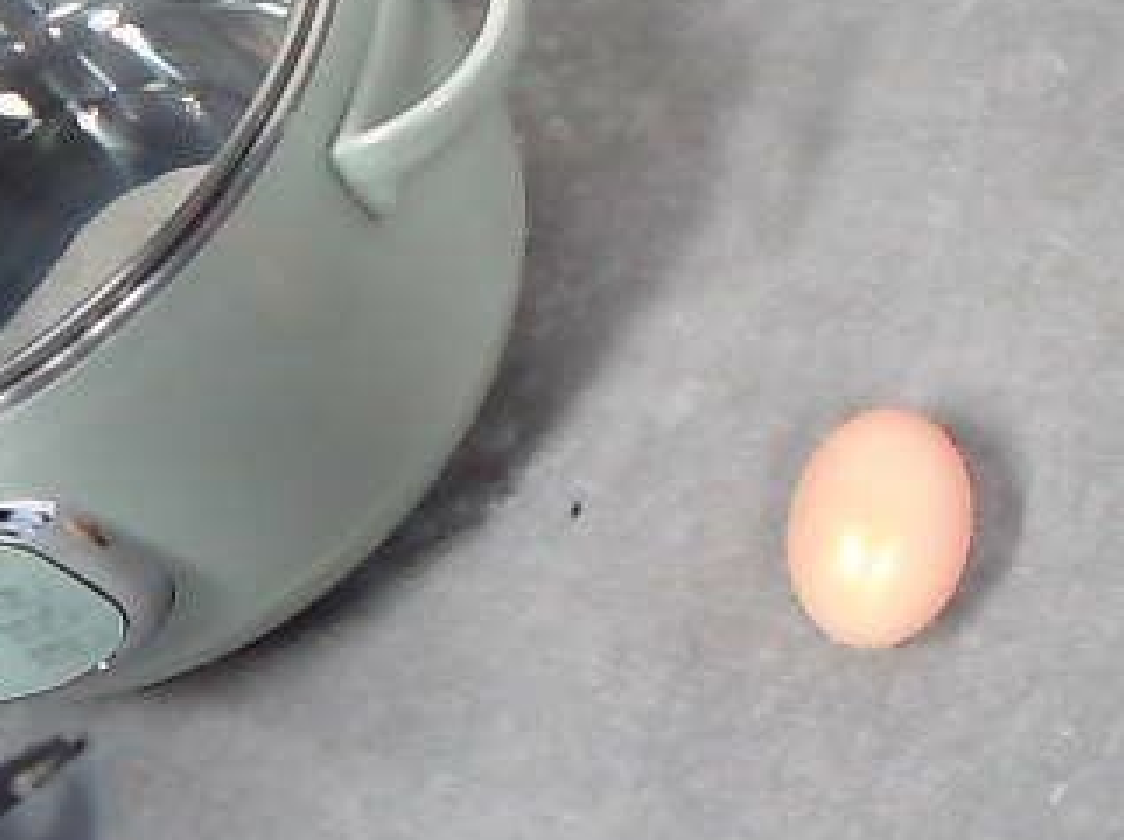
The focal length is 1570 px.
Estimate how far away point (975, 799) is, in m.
0.361
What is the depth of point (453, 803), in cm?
39.5
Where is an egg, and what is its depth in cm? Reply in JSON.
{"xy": [884, 495], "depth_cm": 36.1}
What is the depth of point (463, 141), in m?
0.387
